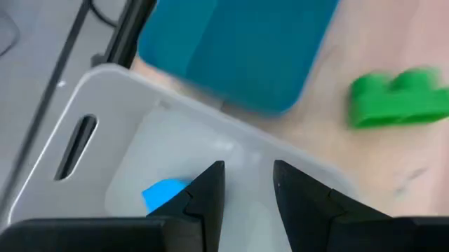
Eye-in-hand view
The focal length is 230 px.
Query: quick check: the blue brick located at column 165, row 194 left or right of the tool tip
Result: Left
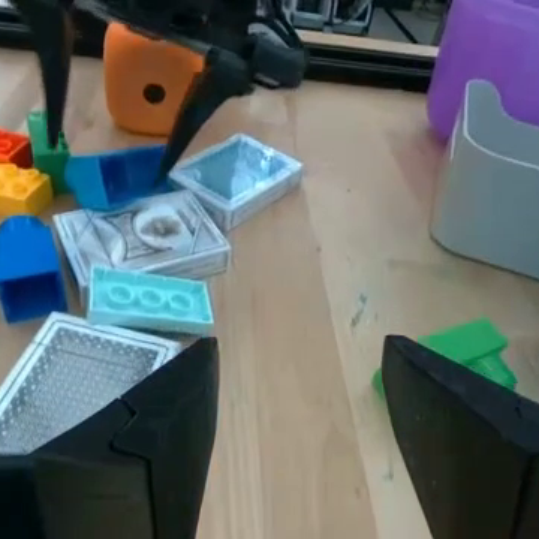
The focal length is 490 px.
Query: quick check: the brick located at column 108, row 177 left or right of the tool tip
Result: Left
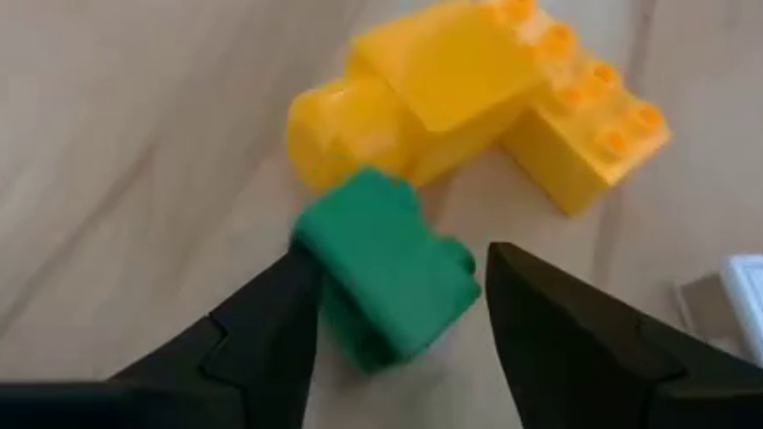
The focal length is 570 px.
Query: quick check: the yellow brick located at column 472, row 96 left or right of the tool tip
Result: Right
